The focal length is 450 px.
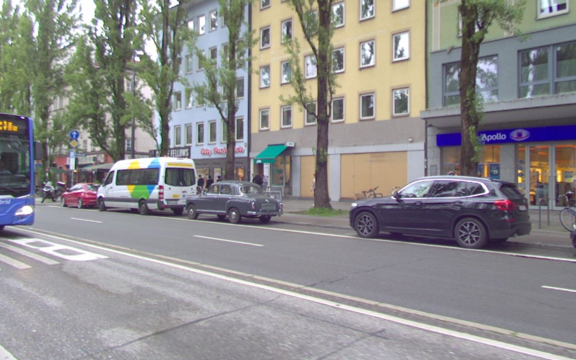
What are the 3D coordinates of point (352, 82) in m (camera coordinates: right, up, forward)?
(3.86, 5.65, 26.49)

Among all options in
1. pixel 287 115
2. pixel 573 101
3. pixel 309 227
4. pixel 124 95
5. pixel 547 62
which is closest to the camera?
pixel 309 227

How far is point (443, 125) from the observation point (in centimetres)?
2211

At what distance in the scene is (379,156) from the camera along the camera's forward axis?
25023mm

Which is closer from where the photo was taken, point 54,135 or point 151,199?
point 151,199

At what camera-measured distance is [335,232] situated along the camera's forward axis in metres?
13.8

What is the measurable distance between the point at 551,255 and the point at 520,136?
11.8 meters

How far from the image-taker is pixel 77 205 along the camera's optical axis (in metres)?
26.3

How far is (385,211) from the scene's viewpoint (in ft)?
38.1

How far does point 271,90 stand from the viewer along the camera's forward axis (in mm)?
31569

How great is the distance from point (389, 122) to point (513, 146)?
6.77m

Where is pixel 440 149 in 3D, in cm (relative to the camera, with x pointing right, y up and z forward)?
(774, 150, 2242)

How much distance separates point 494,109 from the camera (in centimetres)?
1869

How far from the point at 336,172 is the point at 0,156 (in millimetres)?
18196

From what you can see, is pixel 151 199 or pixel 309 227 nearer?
pixel 309 227

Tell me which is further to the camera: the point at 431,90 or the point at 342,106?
the point at 342,106

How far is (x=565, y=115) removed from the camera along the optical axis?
18.2 m

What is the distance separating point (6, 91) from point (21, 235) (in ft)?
161

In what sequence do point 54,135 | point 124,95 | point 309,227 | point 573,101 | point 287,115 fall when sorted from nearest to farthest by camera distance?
point 309,227
point 573,101
point 287,115
point 124,95
point 54,135

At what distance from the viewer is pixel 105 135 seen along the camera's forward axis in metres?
34.4

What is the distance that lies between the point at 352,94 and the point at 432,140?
6043 mm

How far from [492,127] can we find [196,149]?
79.8 feet

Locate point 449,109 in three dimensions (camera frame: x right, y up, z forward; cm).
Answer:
(737, 312, 2011)
